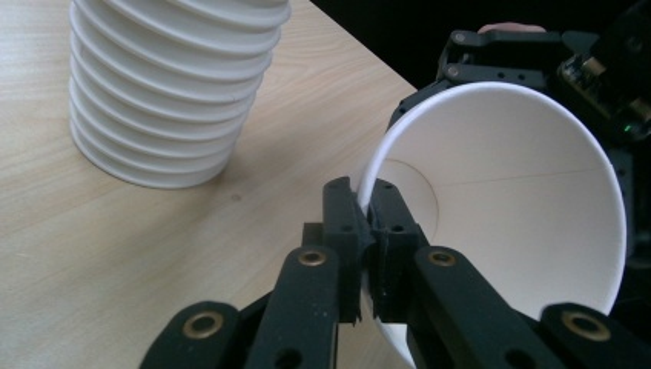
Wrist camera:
Figure out the depth difference between pixel [226, 243] and the closer pixel [396, 299]
Measure in meters. Roughly is fine. Digits only.
0.10
Give an estimate of the distance between pixel [648, 179] and pixel [160, 277]. Measure in meters. Roughly is fine. Digits only.
0.22
Looking at this photo, what's the depth of pixel [370, 272], in meters? Roughly is fine. Digits only.
0.08
does the camera sit more than 0.07 metres from pixel [117, 140]
True or false?
True
How far from the camera would you say pixel [247, 43] is, in meters? Roughly is fine. Digits only.
0.14
What's the depth of pixel [648, 179] in this frame, in meters? Roughly is fine. Digits only.
0.14
Estimate the distance between the camera and pixel [160, 277]. Measure in meters. Roughly is fine. Digits only.
0.16
How far off is pixel [117, 140] from pixel [247, 43], in meters? Roughly is fine. Digits only.
0.08
